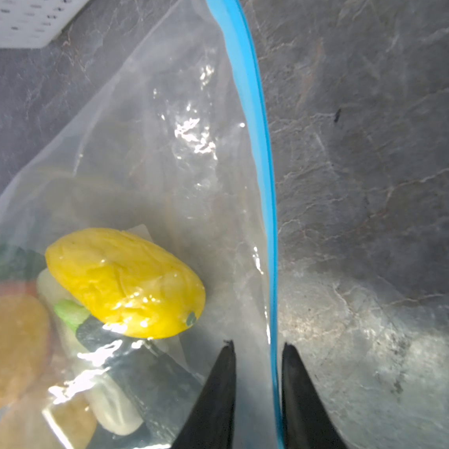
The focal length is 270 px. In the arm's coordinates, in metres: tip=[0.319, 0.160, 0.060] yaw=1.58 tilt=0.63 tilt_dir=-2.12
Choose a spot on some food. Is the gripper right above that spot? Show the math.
Food: at (139, 289)
Where the gripper would land: (304, 303)
Offset right in the picture ≈ -0.078 m
Offset up in the picture ≈ 0.004 m
Picture right, in the arm's axes = (cos(yaw), sin(yaw)) = (cos(1.58), sin(1.58)) = (-0.009, 1.000)
Picture up, in the arm's axes = (-sin(yaw), cos(yaw)) = (-1.000, -0.009)
Move = offset right * picture right + offset up * picture up = -0.078 * (-0.009, 1.000) + 0.004 * (-1.000, -0.009) = (-0.003, -0.078) m
Goal = tip + move = (0.319, 0.160) + (-0.003, -0.078) = (0.316, 0.082) m
Distance to move = sqrt((-0.003)^2 + (-0.078)^2) = 0.078 m
Lined up (within 0.02 m)? 0.078 >= 0.02, so no
